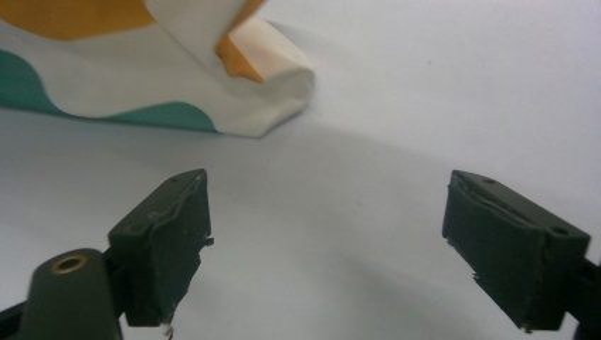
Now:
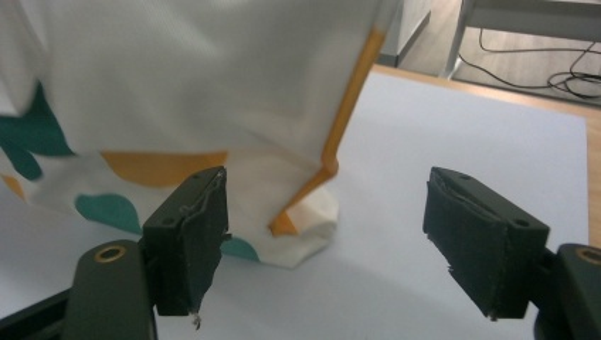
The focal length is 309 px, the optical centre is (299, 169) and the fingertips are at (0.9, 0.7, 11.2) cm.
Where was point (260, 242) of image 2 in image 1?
[215, 103]
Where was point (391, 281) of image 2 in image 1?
[386, 142]
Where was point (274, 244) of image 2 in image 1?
[234, 106]
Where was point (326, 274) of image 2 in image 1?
[304, 142]
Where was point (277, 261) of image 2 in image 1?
[239, 129]
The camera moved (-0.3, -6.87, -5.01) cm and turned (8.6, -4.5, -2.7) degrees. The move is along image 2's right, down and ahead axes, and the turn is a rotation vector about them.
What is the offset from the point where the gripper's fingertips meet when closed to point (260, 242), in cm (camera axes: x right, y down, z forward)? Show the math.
In image 1: (215, 103)
Lens distortion: small
Without the rotation = (215, 103) rotated by (-8.6, 4.5, 2.7) degrees = (244, 148)
Shift in y = 148 - 242 = -94 px
Pixels from centre = 148 - 169 = -21 px
Depth = (focal length × move down - pixels from centre × move ahead) / shift = (309 × (-6.87) - (-21) × (-5.01)) / (-94) = (-2122.83 - 105.21) / (-94) = -2228.04 / (-94) = 23.7 cm
Right of the camera = (x - centre x) × depth / focal length = (260 - 299) × 23.7 / 309 = -3.0 cm
Down from the camera = (y - centre y) × depth / focal length = (242 - 169) × 23.7 / 309 = 5.6 cm
Offset = (right, down, depth) - fingertips = (-3.0, 5.6, 23.7) - (0.9, 0.7, 11.2) = (-3.9, 4.9, 12.5) cm
Between the fingers? no
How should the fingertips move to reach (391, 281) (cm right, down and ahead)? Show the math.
In image 1: (386, 142)
Lens distortion: small
Without the rotation = (386, 142) rotated by (-8.6, 4.5, 2.7) degrees = (413, 193)
Shift in y = 193 - 281 = -88 px
Pixels from centre = 193 - 169 = 24 px
Depth = (focal length × move down - pixels from centre × move ahead) / shift = (309 × (-6.87) - 24 × (-5.01)) / (-88) = (-2122.83 - (-120.24)) / (-88) = -2002.59 / (-88) = 22.8 cm
Right of the camera = (x - centre x) × depth / focal length = (391 - 299) × 22.8 / 309 = 6.8 cm
Down from the camera = (y - centre y) × depth / focal length = (281 - 169) × 22.8 / 309 = 8.3 cm
Offset = (right, down, depth) - fingertips = (6.8, 8.3, 22.8) - (0.9, 0.7, 11.2) = (5.9, 7.6, 11.6) cm
Between the fingers? no
